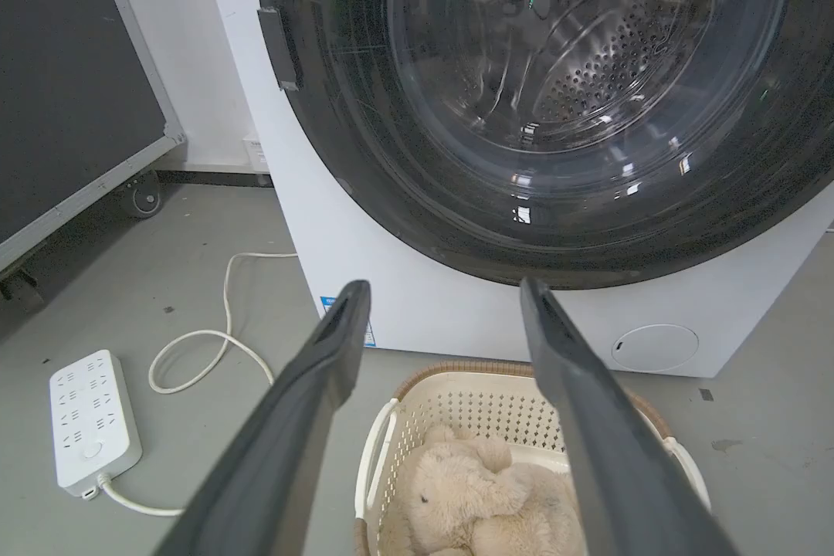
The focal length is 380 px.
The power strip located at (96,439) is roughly 11 cm across.
